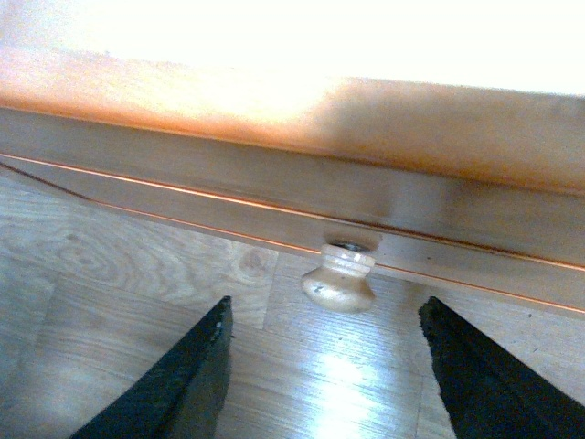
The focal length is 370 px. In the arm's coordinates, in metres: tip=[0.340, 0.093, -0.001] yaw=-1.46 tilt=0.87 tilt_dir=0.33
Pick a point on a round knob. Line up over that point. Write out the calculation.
Round knob: pixel (339, 279)
Spot straight below the gripper: (329, 310)
Gap right in the image ≈ 0.003 m
Gap up in the image ≈ 0.009 m
Image right, in the arm's axes = (cos(yaw), sin(yaw)) = (cos(-1.46), sin(-1.46)) = (0.111, -0.994)
Image up, in the arm's axes = (-sin(yaw), cos(yaw)) = (0.994, 0.111)
Move = gap right × image right + gap up × image up = 0.003 × (0.111, -0.994) + 0.009 × (0.994, 0.111) = (0.009, -0.002) m
Goal = tip + move = (0.340, 0.093) + (0.009, -0.002) = (0.349, 0.091) m
Length of the move = √(0.009² + (-0.002)²) = 0.009 m
Lined up before the move (within 0.02 m)? 0.009 < 0.02, so yes
